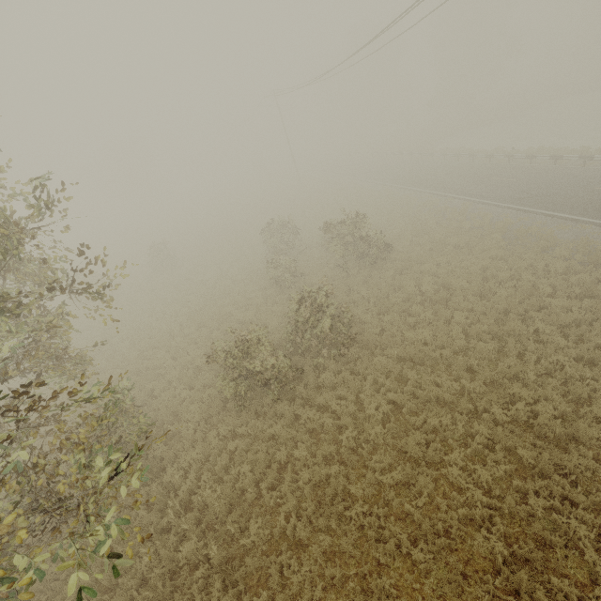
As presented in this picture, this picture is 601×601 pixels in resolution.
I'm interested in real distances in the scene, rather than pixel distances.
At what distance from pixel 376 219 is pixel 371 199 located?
612 cm

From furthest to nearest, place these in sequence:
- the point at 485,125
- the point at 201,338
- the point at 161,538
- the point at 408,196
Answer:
the point at 485,125, the point at 408,196, the point at 201,338, the point at 161,538

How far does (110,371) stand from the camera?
16406mm

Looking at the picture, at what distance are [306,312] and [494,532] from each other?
7.91 meters

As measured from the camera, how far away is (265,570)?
7.36 meters

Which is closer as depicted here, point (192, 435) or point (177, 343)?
point (192, 435)

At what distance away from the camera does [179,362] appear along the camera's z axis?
1545 centimetres

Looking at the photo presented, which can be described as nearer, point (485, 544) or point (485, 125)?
point (485, 544)

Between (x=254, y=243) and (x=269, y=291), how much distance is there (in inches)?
396

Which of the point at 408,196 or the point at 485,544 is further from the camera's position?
the point at 408,196

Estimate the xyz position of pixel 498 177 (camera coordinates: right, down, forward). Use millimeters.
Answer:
(15633, -9766, 23766)

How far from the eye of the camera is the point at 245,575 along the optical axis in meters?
7.27

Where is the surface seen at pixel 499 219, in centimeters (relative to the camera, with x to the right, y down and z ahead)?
(1224, -501, 1852)

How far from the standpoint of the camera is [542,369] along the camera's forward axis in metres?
9.27

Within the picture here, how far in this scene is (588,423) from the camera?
7.77 m

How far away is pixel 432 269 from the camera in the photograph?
15.7 meters

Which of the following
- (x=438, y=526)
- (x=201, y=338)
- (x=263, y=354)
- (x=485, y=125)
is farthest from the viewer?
(x=485, y=125)

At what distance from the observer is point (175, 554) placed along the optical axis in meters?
7.84

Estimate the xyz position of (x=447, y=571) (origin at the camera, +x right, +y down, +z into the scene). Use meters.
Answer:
(3.15, 5.80, 6.44)

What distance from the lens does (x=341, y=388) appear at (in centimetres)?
1084
